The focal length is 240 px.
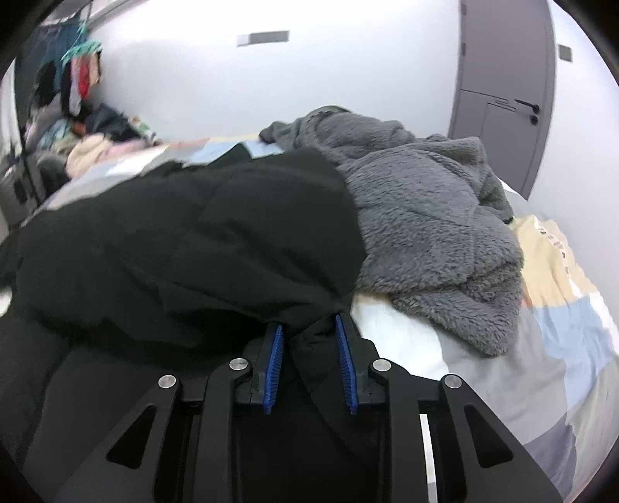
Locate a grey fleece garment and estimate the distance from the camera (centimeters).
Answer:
(426, 208), 20.1 centimeters

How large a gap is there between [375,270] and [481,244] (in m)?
0.104

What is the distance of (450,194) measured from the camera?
0.208 metres

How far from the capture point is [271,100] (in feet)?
4.345

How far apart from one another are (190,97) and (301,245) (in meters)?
1.789

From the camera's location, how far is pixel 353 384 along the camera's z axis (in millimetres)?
69

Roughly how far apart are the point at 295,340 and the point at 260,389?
43mm

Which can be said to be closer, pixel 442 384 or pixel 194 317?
pixel 442 384

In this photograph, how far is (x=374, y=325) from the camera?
0.193 metres

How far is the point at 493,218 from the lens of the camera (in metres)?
0.199

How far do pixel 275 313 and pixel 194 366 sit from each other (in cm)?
5.5

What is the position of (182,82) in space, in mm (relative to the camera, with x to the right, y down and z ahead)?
(-883, -1236, 1154)

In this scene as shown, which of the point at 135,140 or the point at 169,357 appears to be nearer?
the point at 169,357

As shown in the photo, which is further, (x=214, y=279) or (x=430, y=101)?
(x=430, y=101)

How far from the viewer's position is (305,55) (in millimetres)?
1114

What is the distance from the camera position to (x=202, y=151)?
585 millimetres

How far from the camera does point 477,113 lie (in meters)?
1.031

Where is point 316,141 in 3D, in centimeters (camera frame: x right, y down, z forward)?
(1.7, -21.6, 40.2)
